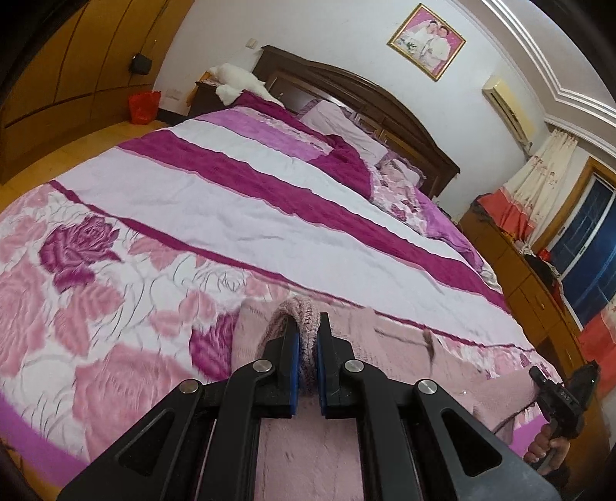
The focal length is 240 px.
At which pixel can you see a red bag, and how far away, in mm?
(144, 106), 1332 mm

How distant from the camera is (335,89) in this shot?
4.934 ft

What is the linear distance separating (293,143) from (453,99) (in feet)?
5.616

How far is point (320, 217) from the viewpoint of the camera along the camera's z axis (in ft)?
1.713

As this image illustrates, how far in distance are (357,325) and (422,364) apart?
0.133 meters

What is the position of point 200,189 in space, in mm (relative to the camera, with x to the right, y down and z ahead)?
(-190, -122, 376)

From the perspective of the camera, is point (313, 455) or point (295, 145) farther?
point (295, 145)

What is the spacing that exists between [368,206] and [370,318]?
50.8cm

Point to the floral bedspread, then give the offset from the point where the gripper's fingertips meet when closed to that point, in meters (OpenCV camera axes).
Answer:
[115,293], offset (-0.187, 0.000, 0.042)

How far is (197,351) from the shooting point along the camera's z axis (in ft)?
0.606

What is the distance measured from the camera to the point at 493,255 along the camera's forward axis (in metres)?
1.679

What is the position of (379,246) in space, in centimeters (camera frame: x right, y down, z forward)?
(17.7, -2.8, 56.0)

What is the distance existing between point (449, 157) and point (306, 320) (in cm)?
240.2

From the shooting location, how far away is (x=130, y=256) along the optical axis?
8.38 inches

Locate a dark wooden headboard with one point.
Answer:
(347, 84)

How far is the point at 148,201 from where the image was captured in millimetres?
288

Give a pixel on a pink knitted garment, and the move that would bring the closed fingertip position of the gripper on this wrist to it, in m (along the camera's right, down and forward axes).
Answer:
(308, 442), offset (0.001, 0.127, 0.030)

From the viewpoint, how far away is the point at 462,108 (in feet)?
4.919

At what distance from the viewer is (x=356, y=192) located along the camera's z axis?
32.53 inches

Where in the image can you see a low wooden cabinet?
(531, 285)

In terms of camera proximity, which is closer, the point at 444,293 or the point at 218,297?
the point at 218,297

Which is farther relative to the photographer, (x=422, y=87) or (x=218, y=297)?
(x=422, y=87)
